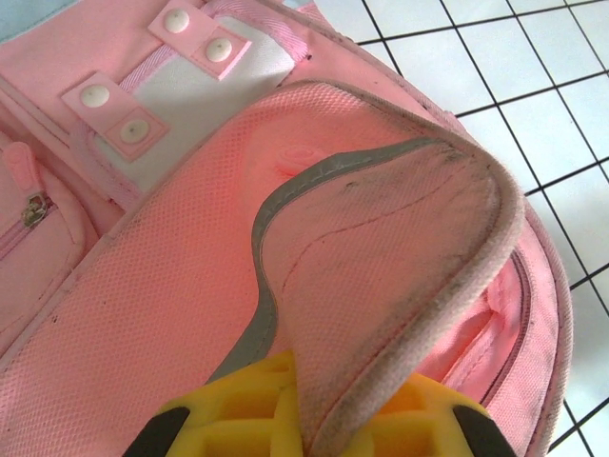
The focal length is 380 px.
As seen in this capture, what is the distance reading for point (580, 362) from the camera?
1.129ft

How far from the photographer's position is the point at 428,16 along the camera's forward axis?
40.8 cm

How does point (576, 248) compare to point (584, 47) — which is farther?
point (584, 47)

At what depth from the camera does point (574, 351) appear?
34.5cm

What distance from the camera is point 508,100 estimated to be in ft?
1.34

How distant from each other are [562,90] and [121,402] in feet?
1.76

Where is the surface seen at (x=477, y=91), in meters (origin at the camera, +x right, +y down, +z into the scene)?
(0.186, -0.148, 0.399)

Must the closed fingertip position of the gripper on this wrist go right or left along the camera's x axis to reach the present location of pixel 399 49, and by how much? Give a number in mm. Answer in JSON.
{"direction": "right", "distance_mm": 97}

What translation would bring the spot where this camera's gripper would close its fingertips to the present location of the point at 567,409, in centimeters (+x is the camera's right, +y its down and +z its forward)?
(23.1, 12.3, 23.3)

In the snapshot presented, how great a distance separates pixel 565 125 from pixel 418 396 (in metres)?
0.48

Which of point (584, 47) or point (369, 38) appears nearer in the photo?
point (369, 38)

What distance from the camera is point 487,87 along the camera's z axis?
407 millimetres

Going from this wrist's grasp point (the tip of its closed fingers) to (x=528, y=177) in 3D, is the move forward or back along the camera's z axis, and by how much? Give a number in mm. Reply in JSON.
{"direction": "forward", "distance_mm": 293}

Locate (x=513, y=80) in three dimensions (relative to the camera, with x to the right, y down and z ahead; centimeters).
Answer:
(23.7, -16.9, 42.0)

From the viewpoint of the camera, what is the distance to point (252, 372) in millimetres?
77

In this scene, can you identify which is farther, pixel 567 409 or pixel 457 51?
pixel 457 51

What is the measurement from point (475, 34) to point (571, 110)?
144 mm

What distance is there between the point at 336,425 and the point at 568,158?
0.47m

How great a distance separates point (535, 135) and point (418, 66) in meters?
0.15

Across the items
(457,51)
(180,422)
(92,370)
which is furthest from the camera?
(457,51)

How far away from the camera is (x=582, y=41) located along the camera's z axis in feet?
1.56

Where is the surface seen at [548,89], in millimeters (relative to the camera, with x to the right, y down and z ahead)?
(286, -165, 433)

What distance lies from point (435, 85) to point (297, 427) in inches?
15.59

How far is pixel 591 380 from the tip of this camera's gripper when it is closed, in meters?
0.38

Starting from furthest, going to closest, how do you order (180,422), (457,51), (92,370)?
(457,51) > (92,370) > (180,422)

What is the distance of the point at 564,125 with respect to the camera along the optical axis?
1.391 ft

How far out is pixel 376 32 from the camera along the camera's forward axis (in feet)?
1.25
